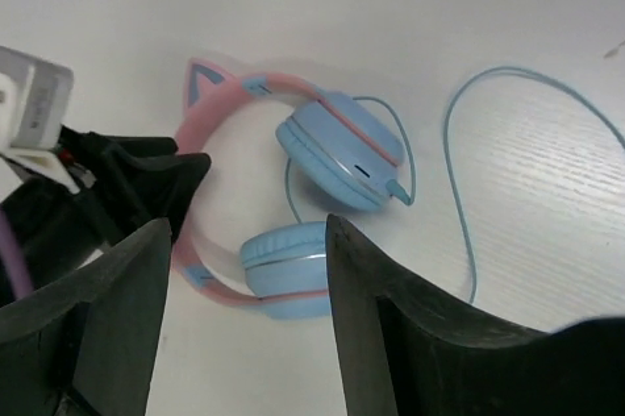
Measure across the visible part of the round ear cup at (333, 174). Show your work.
Actual size ≈ 8.1 cm
Edges: (276, 129), (377, 209)
Size in the image = sqrt((377 - 276)^2 + (209 - 129)^2) = 129 px
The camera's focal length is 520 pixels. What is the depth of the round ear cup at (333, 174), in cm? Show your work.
Depth = focal length * actual size / size in the image = 520 * 8.1 / 129 = 32.7 cm
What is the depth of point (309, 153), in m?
0.315
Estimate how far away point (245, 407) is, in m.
0.384
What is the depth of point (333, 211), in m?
0.381
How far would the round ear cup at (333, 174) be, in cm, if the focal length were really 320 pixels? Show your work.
Depth = focal length * actual size / size in the image = 320 * 8.1 / 129 = 20.1 cm
